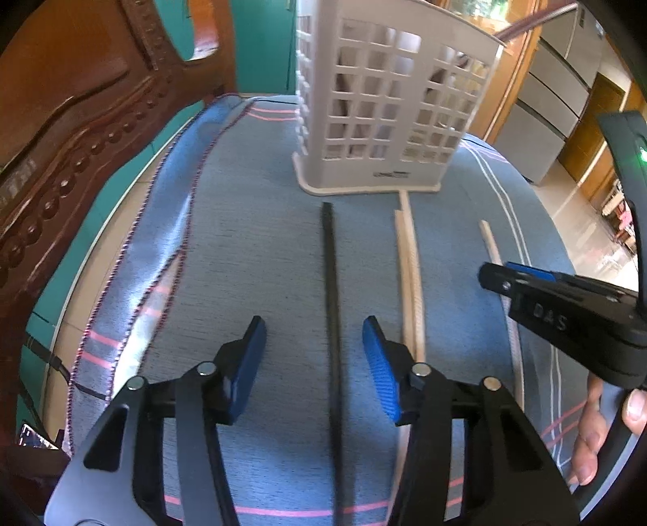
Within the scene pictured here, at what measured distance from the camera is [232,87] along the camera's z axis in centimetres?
19.2

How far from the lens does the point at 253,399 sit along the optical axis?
96 mm

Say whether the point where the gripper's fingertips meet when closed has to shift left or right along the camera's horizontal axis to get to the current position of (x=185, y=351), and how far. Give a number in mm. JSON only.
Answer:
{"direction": "left", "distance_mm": 60}

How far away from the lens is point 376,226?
0.16 metres

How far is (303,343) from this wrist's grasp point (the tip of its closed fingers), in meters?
0.02

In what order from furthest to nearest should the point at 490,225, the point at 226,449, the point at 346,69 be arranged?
the point at 490,225 → the point at 346,69 → the point at 226,449

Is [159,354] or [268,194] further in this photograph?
[268,194]

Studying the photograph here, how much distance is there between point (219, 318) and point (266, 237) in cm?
5.5

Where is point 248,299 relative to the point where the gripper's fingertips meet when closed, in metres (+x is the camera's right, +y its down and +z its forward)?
(-0.032, -0.015, -0.009)

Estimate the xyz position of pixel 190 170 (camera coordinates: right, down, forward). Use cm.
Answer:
(-9.0, -6.6, 15.7)

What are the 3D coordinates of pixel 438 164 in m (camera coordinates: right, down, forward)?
(0.101, -0.079, 0.173)

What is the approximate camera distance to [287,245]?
14.4cm

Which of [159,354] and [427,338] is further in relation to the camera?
[427,338]

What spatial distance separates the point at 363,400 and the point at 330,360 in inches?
1.00

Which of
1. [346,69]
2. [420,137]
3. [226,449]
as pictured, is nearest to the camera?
[226,449]

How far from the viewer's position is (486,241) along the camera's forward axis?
0.537 ft

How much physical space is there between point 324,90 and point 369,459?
18.9 cm

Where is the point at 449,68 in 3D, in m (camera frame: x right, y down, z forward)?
(0.084, -0.120, 0.102)

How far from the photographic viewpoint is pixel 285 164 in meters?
0.18

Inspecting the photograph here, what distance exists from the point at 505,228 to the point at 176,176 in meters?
0.27

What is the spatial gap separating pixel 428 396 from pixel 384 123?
151 mm

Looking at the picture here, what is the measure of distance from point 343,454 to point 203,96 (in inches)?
9.73

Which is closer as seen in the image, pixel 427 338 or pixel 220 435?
pixel 220 435

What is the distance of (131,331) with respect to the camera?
9.9 cm

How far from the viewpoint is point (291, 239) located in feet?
0.48

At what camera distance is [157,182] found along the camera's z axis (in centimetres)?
14.2

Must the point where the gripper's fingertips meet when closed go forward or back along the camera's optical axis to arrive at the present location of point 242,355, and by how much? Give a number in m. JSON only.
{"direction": "back", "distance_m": 0.046}
